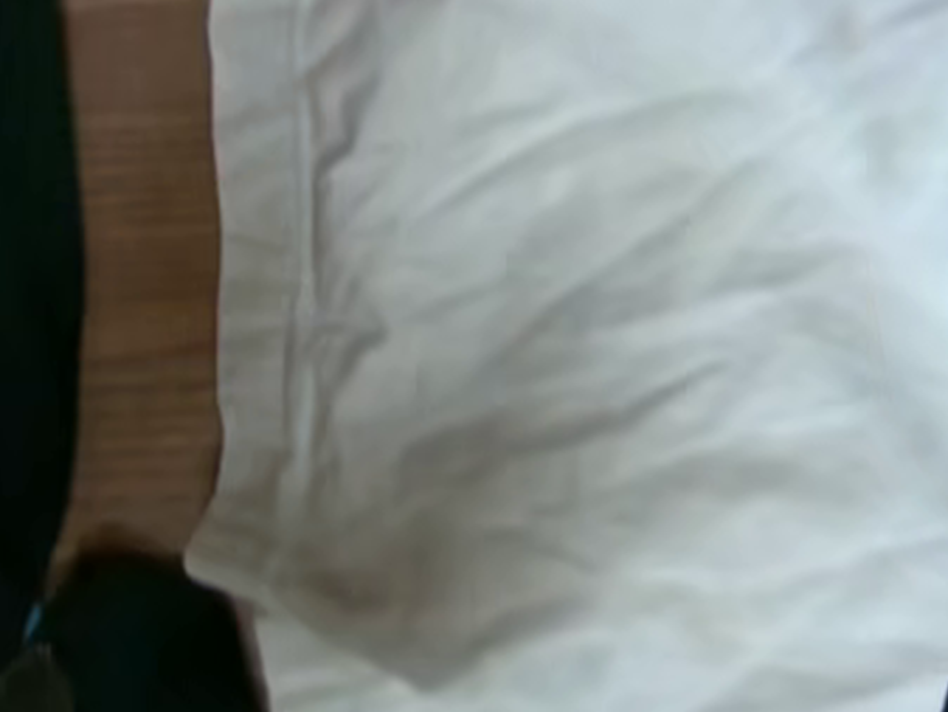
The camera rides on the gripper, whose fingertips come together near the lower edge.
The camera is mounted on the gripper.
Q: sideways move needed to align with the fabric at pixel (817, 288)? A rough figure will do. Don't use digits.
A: right by ninety-five millimetres
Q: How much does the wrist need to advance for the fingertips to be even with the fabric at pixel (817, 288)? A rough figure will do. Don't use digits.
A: one hundred ninety-five millimetres
